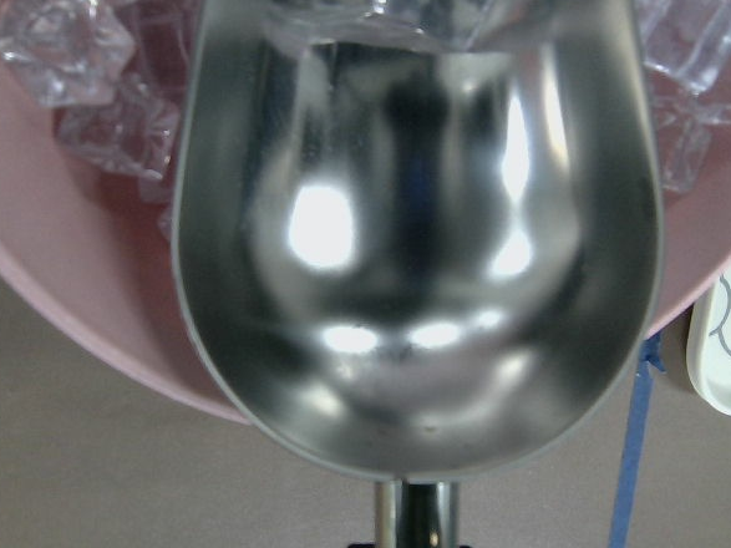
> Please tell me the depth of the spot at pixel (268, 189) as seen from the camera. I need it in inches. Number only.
5.3
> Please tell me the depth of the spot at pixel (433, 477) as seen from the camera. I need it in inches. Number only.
4.6
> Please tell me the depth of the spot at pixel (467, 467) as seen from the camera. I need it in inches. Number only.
4.7
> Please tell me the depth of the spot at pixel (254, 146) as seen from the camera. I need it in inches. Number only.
5.3
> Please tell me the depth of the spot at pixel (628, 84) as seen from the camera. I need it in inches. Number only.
5.5
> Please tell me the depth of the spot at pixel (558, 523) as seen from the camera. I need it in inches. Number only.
10.5
